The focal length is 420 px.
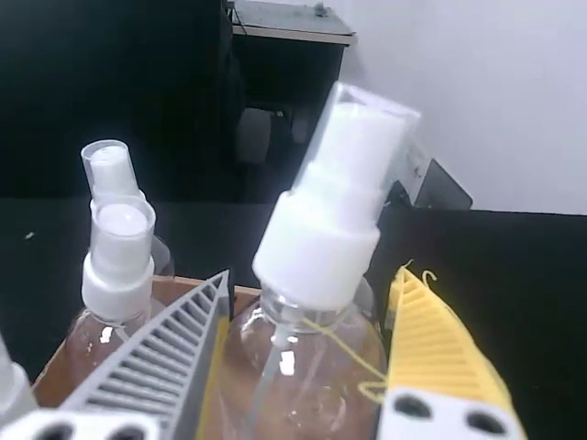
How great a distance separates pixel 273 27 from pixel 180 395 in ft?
4.784

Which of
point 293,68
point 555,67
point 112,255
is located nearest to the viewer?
point 112,255

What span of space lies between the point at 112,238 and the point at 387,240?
1.094 feet

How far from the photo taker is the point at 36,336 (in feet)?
0.894

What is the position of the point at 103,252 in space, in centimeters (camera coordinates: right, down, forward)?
(-5.4, 1.1, 12.6)

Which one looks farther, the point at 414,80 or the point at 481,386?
the point at 414,80

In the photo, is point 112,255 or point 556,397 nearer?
point 112,255

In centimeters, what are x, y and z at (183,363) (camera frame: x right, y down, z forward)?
(-2.2, 3.3, 9.2)

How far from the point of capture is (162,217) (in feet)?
1.333

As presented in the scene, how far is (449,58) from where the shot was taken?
132.4 centimetres

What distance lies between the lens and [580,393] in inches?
11.14

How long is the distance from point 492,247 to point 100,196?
0.390 metres

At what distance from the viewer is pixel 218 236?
0.390 metres

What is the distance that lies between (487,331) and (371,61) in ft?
4.718

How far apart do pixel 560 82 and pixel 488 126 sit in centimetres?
26.8

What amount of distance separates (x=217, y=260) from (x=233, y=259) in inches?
0.53

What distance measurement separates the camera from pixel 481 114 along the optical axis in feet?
3.863

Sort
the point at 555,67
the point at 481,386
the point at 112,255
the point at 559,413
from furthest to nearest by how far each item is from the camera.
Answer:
the point at 555,67 > the point at 559,413 > the point at 112,255 > the point at 481,386

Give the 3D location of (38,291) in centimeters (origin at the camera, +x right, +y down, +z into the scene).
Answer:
(-17.8, 5.6, 30.6)

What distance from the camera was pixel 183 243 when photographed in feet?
1.233

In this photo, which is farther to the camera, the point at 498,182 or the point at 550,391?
the point at 498,182

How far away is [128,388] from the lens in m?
0.081

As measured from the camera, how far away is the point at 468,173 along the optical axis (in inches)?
49.41
